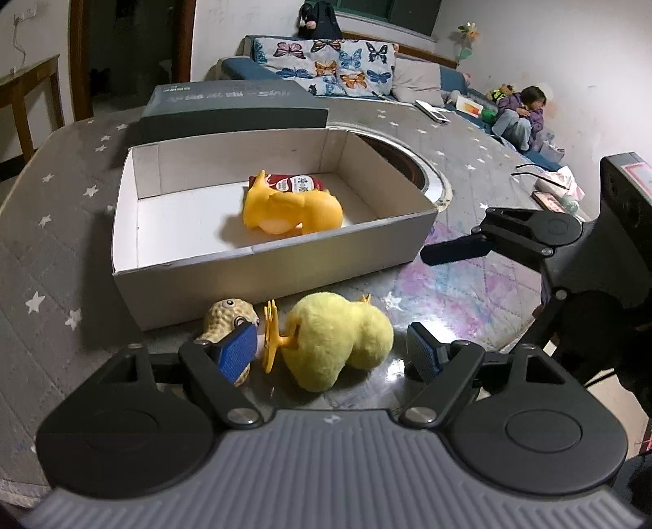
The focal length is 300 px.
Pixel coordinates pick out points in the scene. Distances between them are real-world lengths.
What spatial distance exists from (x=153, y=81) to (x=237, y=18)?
1.703 meters

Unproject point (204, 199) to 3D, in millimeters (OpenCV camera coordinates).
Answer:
(-144, -65, 328)

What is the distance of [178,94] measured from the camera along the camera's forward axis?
408 millimetres

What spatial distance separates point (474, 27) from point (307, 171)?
3538 mm

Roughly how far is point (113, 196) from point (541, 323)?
1.411 ft

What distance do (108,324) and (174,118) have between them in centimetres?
28.6

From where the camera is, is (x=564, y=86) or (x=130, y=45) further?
(x=130, y=45)

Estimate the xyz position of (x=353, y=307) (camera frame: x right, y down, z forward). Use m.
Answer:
(0.016, 0.034, 0.197)

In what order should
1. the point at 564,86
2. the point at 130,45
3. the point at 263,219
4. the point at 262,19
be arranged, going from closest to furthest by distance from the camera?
the point at 263,219 → the point at 262,19 → the point at 564,86 → the point at 130,45

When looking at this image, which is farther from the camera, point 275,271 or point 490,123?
point 490,123

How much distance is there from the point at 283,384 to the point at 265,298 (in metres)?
0.072

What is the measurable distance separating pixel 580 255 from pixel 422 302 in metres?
0.164

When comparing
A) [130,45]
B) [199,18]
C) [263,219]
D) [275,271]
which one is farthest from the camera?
[130,45]

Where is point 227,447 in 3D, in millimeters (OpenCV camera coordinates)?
(-19, 37, 47)

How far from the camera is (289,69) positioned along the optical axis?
1.727 metres

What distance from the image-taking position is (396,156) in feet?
1.722

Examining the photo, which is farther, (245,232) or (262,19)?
(262,19)

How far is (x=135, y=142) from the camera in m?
0.411

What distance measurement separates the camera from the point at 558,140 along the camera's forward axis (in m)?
2.136

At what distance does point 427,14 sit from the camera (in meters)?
2.683

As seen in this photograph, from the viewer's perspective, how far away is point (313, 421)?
0.187 feet

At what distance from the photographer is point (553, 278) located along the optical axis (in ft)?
0.436

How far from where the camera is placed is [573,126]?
76.53 inches
